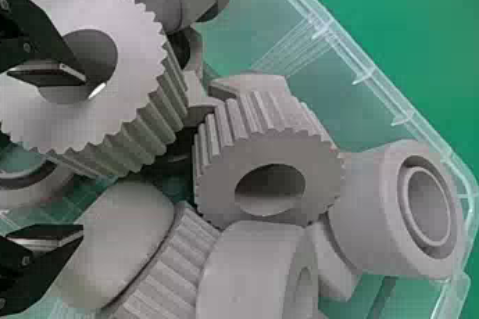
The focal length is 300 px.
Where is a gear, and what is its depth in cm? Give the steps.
Position in the image: (103, 135)
Edges: (48, 157), (153, 21)
Size in pixels = √((153 - 48)² + (157 - 21)²) = 172 px
Physical size ≈ 9.2 cm
Distance from the camera = focal length × physical size / size in pixels = 300 × 9.2 / 172 = 16.0 cm
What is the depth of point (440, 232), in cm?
21.7
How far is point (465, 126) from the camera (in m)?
0.472
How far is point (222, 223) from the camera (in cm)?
22.4
